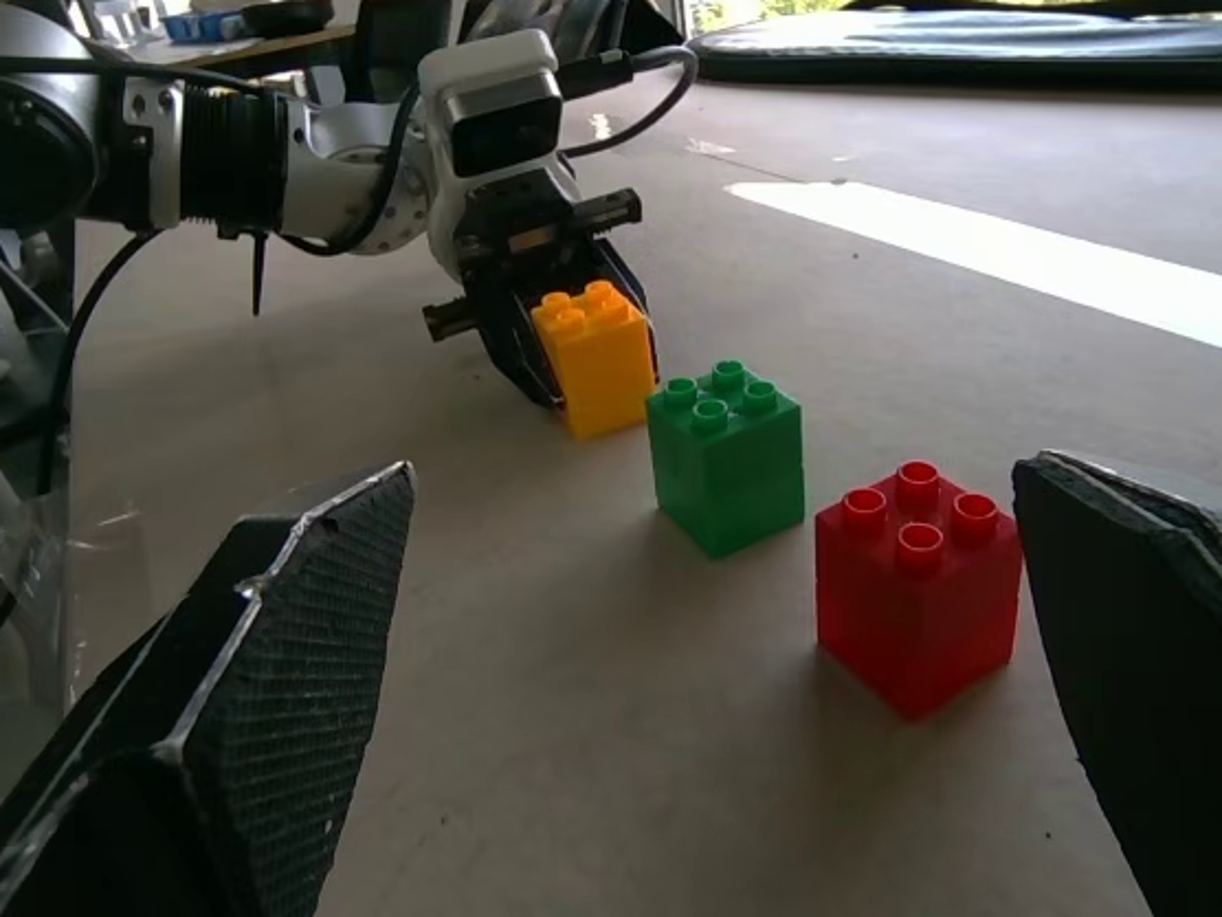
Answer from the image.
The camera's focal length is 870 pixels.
Is the green cube at (726, 434) wider than what fits between fingers that open to 2 cm? yes
The green cube at (726, 434) stays where it is. Does the red cube at (915, 553) need to be moved left or right to reach it? left
